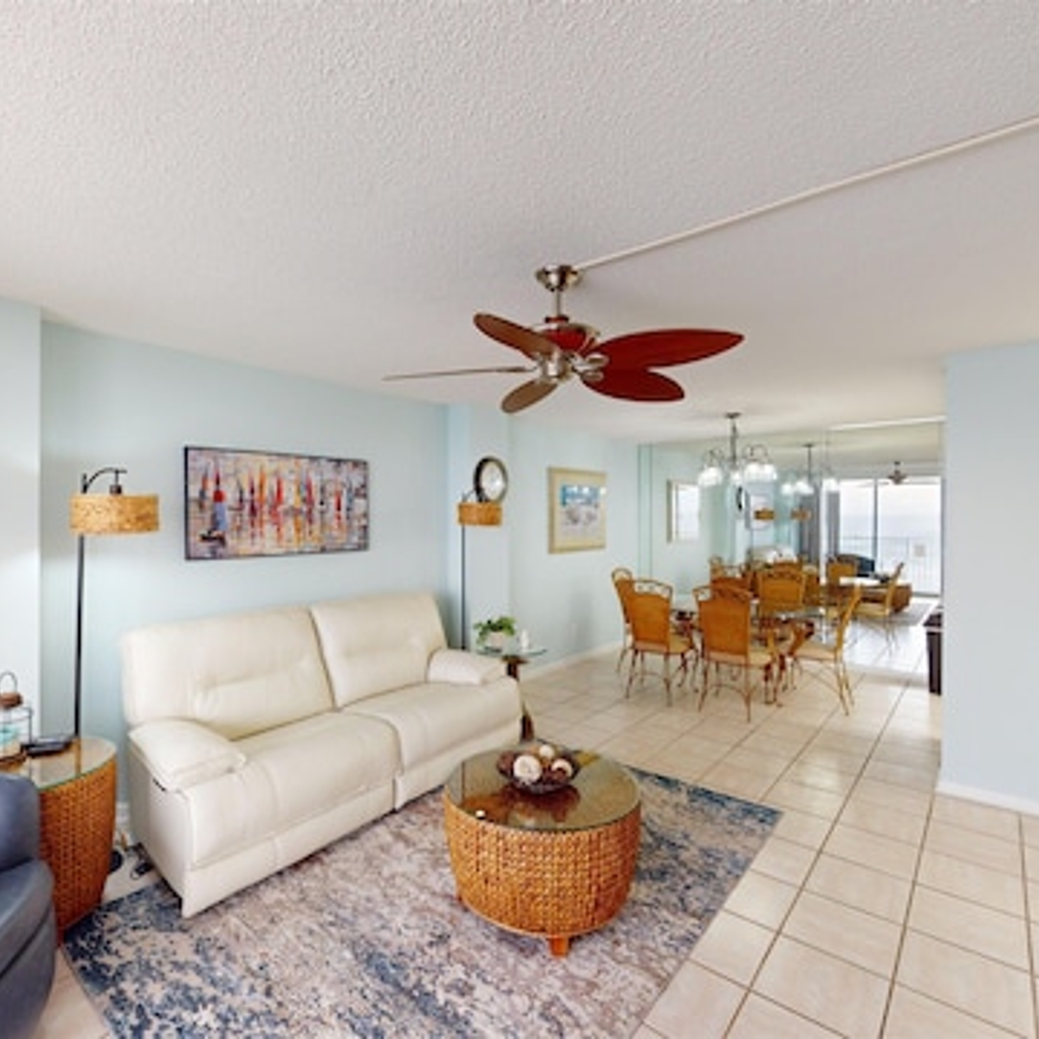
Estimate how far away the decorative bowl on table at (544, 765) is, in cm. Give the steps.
Endpoints: (496, 767), (581, 767)
Actual size ≈ 33.0 cm
Size in pixels = 581 - 496 = 85 px
Focal length ≈ 590 px
Depth = focal length * actual size / size in pixels = 590 * 33.0 / 85 = 229.1 cm
